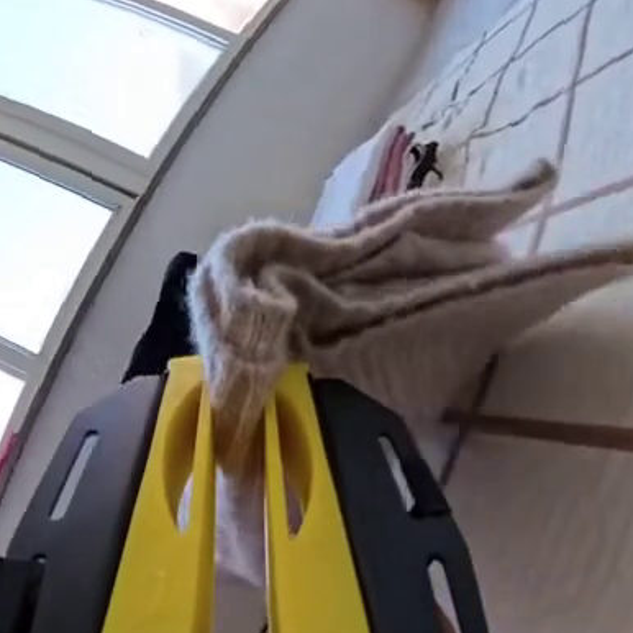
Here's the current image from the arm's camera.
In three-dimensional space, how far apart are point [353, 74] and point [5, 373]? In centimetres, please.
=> 169 cm
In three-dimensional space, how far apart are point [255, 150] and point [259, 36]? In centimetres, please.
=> 51 cm
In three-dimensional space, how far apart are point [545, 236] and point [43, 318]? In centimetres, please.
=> 160 cm
